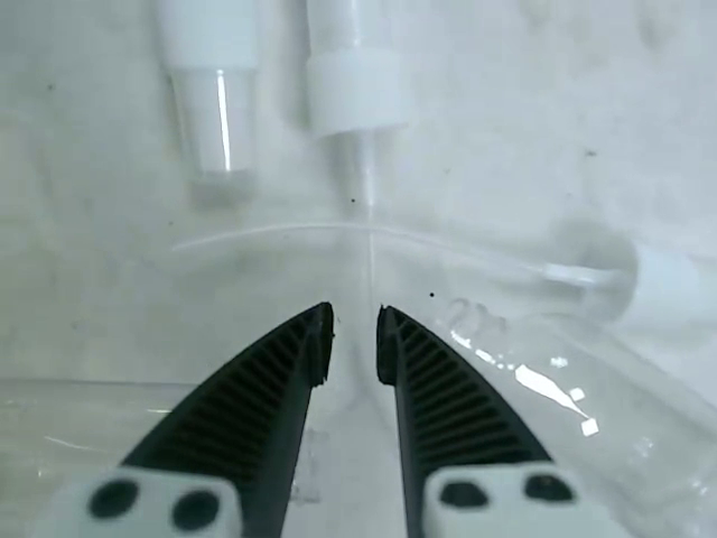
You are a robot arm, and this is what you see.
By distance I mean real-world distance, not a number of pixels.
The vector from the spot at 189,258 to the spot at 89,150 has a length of 3.7 centimetres.
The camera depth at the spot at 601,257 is 13.5 centimetres.
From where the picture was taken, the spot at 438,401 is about 9.8 centimetres away.
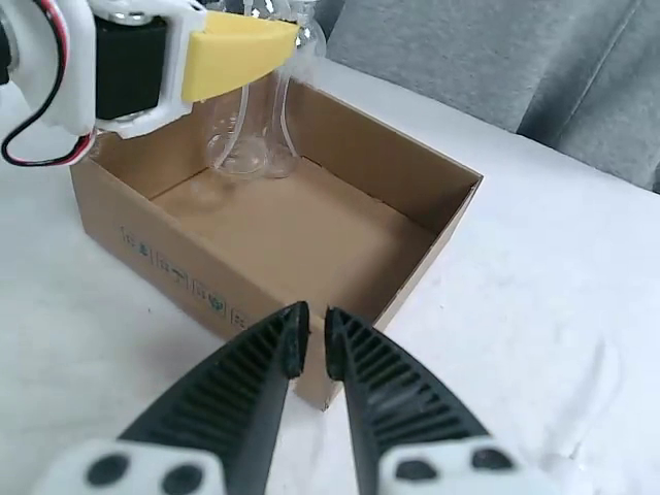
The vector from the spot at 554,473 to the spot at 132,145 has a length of 27.8 centimetres.
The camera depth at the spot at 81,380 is 20.6 centimetres.
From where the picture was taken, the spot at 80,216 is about 25.0 centimetres away.
